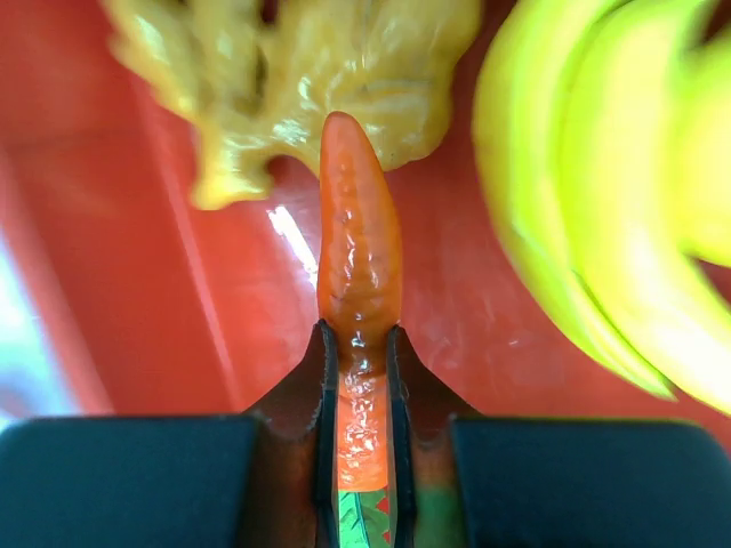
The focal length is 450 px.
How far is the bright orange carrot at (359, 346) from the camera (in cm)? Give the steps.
True size ≈ 10.8 cm
Edges: (359, 125), (359, 490)
Apparent size = 490 - 125 = 365 px
Distance = focal length * true size / apparent size = 450 * 10.8 / 365 = 13.3 cm
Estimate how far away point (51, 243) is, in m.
0.15
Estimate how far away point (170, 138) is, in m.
0.19
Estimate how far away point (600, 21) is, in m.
0.11
